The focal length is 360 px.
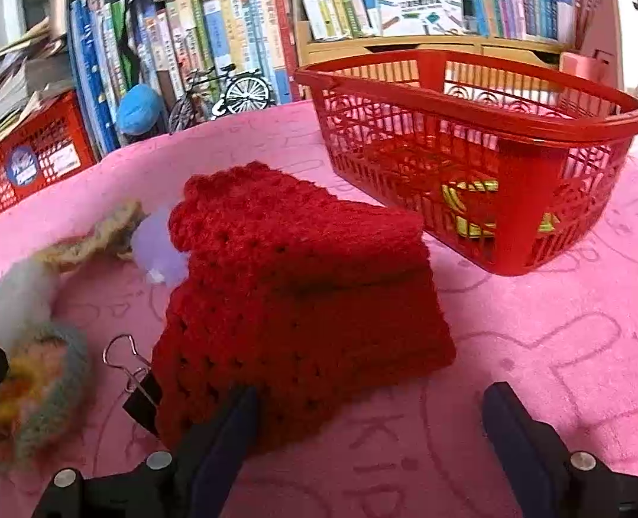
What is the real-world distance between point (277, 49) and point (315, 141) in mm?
238

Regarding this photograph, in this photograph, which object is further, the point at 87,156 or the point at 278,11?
the point at 87,156

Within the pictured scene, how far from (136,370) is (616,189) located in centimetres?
34.0

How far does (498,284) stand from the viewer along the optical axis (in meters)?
0.155

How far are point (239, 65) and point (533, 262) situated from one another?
50.3 cm

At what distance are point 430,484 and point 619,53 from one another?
0.389 m

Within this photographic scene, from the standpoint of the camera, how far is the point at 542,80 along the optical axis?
19.8cm

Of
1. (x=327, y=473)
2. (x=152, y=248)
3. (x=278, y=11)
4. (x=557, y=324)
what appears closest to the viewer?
(x=327, y=473)

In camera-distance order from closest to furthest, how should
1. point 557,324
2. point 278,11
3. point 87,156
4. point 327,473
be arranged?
point 327,473, point 557,324, point 278,11, point 87,156

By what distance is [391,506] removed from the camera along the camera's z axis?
0.090 m

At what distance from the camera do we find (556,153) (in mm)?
106

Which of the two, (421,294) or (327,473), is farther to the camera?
(421,294)

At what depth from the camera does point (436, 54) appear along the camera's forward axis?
271mm

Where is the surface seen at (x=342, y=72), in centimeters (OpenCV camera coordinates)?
(1.4, -14.9, 26.2)

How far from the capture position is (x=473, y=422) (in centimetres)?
10.6

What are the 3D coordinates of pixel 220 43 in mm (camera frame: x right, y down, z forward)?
(-161, -332, 474)

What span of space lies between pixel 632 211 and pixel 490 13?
386 millimetres

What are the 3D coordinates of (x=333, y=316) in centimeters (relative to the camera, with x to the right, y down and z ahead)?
(0.5, 2.0, 12.6)

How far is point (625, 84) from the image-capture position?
0.218 meters

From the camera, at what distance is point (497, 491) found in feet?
0.278

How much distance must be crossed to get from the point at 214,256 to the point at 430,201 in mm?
111

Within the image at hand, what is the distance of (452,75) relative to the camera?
10.67 inches

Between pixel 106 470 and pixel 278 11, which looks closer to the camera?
pixel 106 470
